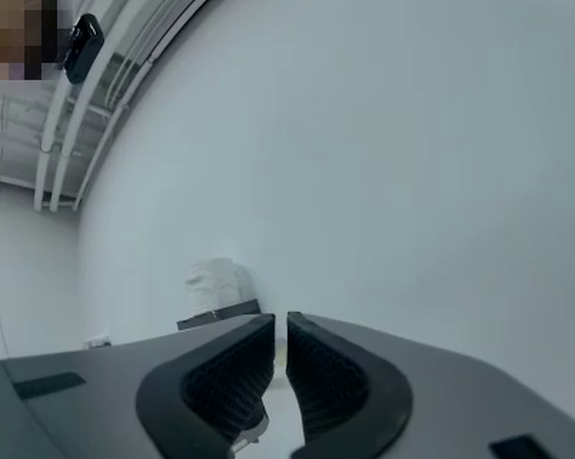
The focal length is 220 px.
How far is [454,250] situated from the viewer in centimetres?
26.3

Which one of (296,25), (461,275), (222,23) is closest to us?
(461,275)

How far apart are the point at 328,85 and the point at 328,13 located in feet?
0.838

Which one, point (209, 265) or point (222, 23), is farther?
point (222, 23)

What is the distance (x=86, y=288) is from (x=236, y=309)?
1.858 meters

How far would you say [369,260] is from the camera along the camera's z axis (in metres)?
0.326

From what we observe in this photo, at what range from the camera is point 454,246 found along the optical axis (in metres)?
0.263

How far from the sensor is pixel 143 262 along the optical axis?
73.3 centimetres

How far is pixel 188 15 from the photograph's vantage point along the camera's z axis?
0.764 meters

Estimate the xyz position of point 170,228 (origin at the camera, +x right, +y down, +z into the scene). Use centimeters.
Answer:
(-37.4, 0.1, 64.1)

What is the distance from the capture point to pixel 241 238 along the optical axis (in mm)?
470

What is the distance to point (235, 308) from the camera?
0.372 metres

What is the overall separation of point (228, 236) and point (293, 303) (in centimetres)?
21.8

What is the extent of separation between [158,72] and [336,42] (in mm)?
1239

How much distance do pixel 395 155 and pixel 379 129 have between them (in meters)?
0.055

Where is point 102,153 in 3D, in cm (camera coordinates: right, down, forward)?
(-171.7, -66.4, 153.0)

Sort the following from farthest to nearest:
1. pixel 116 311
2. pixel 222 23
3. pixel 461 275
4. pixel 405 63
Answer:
pixel 116 311, pixel 222 23, pixel 405 63, pixel 461 275

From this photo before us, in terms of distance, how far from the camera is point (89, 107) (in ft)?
3.377

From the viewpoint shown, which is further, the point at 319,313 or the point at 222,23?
the point at 222,23

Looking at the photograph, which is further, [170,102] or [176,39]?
[176,39]

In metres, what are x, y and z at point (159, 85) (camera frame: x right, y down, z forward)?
(-0.719, -0.798, 0.934)

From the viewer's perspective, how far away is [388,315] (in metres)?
0.304

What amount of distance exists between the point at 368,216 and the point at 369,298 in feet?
0.416
